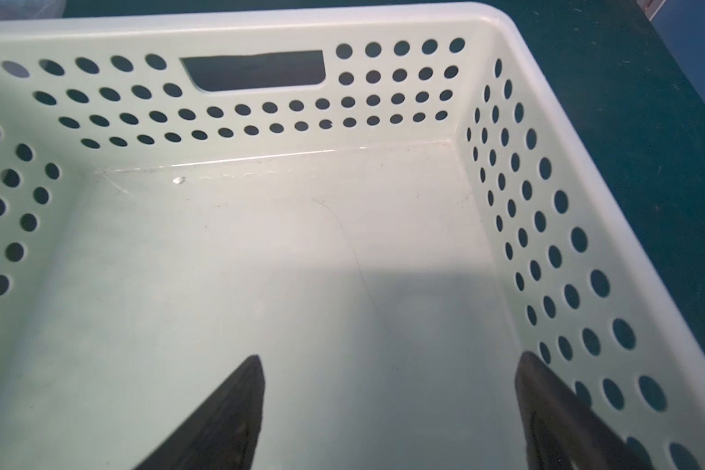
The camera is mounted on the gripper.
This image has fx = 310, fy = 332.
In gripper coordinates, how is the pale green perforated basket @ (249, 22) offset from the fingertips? 6.4 cm to the left, 9.4 cm up and 9.9 cm forward from the fingertips.
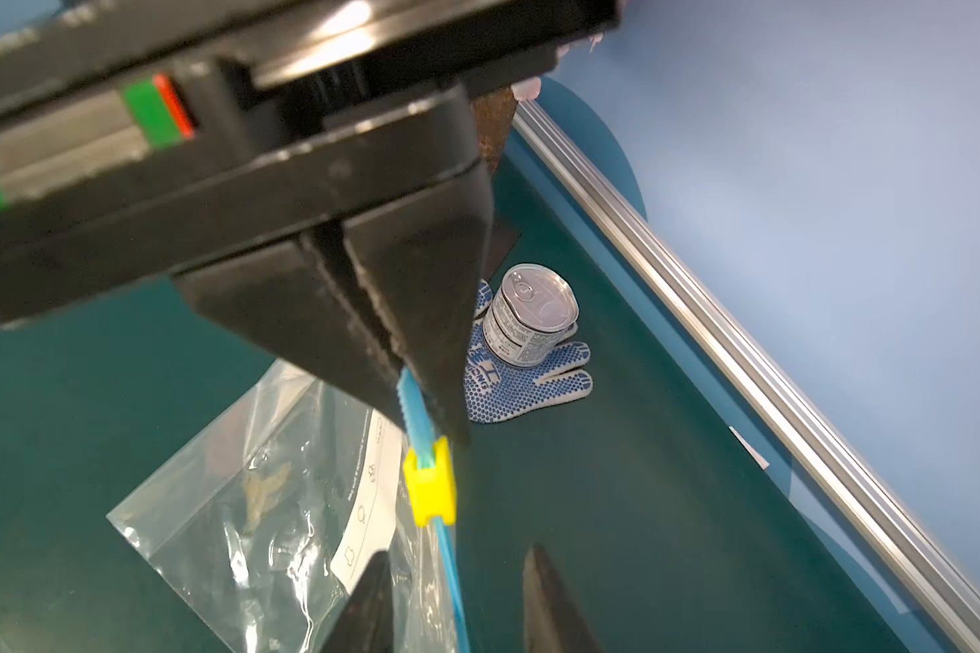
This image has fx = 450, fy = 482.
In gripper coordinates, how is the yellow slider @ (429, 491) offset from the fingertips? 0.5 cm to the left, 1.8 cm up and 0.6 cm forward from the fingertips.
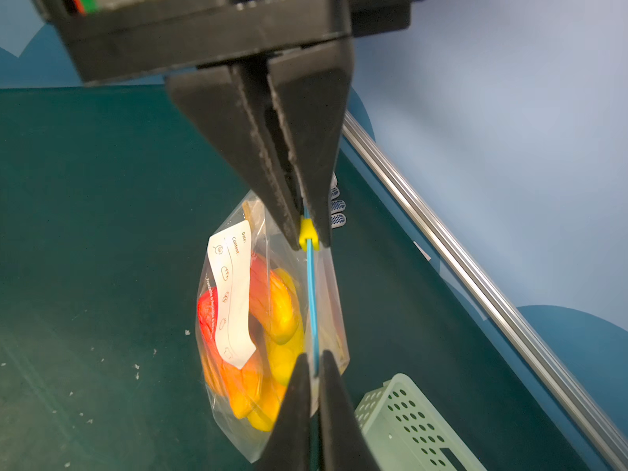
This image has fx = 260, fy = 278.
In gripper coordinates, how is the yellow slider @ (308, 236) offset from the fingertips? 0.1 cm to the left, 3.0 cm up and 3.9 cm forward from the fingertips.
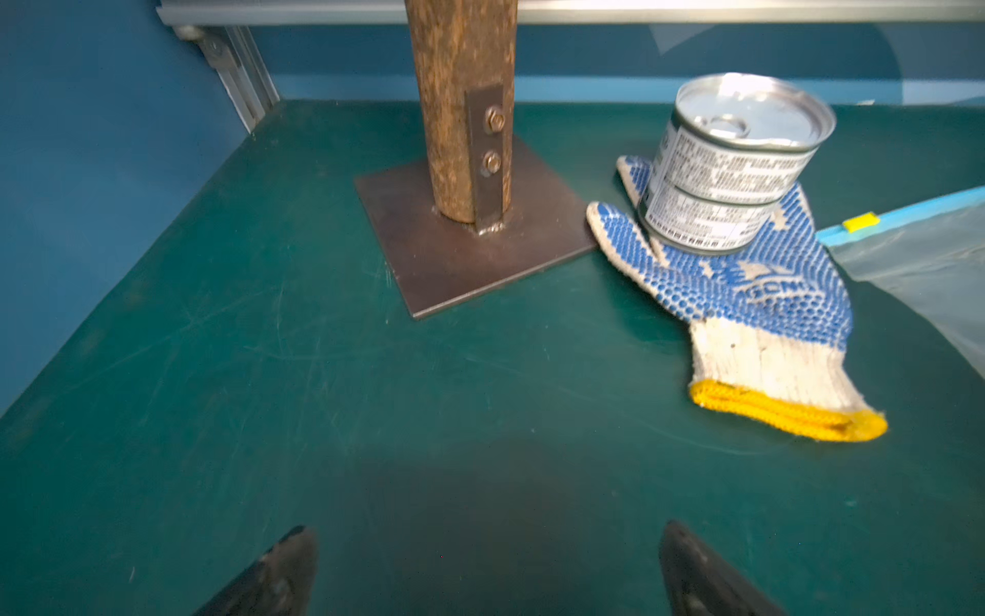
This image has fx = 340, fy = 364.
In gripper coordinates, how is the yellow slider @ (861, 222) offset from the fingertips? 22.4 cm to the right, 5.1 cm up and 14.9 cm forward from the fingertips.
